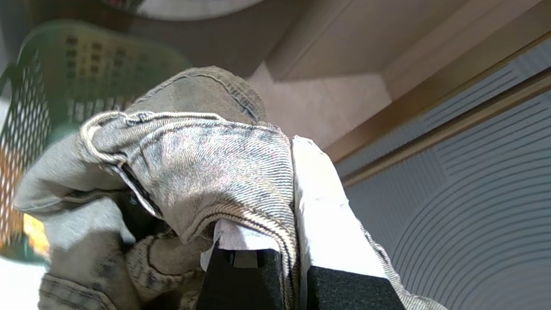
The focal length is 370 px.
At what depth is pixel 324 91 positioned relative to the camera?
123.6 cm

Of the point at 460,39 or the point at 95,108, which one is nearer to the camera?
the point at 95,108

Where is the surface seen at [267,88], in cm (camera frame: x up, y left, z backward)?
(19.4, 2.8, -111.2)

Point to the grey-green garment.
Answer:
(200,160)

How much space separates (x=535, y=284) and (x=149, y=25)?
768 millimetres

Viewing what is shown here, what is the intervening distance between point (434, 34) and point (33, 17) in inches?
44.09

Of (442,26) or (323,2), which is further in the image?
(442,26)

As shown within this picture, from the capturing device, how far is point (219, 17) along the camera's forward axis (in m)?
0.755

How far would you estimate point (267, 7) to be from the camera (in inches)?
31.77

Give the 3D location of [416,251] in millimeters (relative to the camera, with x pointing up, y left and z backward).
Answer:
(-188, -271, -746)

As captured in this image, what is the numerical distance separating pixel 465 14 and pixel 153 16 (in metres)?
0.955

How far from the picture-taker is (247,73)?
103.7cm

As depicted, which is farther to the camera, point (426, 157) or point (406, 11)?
point (406, 11)

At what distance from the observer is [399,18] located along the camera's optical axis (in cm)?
105.4

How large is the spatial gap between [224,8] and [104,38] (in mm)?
232

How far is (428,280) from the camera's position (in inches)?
28.86

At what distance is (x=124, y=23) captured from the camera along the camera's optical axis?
65.9 centimetres

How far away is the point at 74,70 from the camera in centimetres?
64.8
